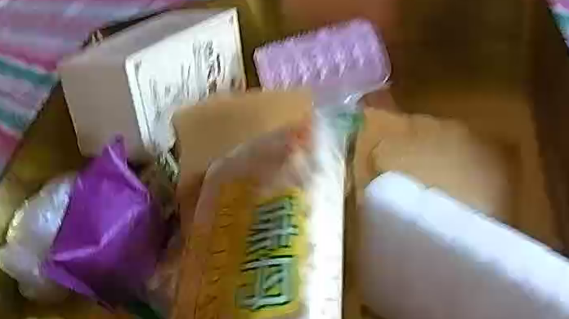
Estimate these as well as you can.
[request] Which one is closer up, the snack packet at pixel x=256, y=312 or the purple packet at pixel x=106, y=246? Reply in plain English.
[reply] Between the snack packet at pixel x=256, y=312 and the purple packet at pixel x=106, y=246, the one more in the foreground is the snack packet.
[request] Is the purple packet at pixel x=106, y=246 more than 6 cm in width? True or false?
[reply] False.
